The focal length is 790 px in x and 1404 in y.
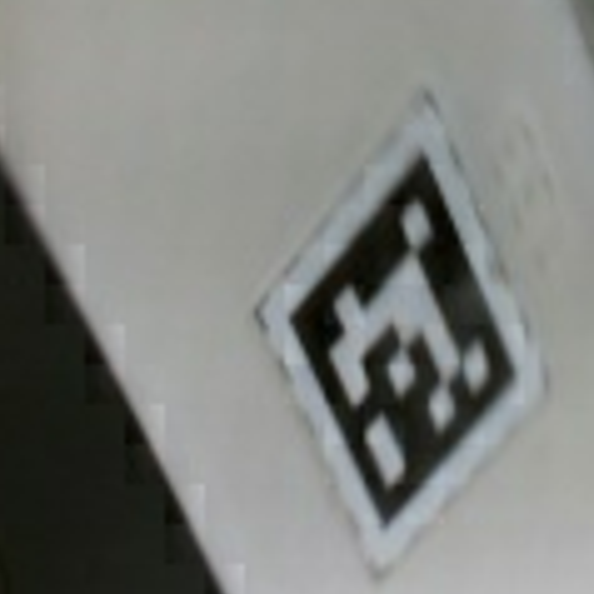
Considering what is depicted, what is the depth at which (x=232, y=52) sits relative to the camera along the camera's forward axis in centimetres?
8.9

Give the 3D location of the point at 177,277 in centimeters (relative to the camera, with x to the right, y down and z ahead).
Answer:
(-1.4, -0.1, 9.6)

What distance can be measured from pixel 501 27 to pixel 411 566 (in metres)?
0.040

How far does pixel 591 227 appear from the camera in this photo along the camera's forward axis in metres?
0.087

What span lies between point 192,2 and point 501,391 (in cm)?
4.4

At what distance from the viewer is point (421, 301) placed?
9.2 cm

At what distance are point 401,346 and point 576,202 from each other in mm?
22

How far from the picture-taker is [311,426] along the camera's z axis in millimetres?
98

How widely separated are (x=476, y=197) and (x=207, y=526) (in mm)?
42

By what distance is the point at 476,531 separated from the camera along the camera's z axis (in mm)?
98

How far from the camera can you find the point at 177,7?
8.8 cm

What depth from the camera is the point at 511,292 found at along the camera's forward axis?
0.090 meters

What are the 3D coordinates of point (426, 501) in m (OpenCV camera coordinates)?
(0.016, 0.014, 0.098)

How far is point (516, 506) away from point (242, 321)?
0.118 ft

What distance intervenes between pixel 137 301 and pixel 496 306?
43mm

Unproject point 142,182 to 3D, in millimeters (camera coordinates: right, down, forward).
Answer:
(-18, -8, 94)

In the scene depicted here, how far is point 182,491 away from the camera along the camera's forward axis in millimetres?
102

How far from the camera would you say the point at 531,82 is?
0.085 meters
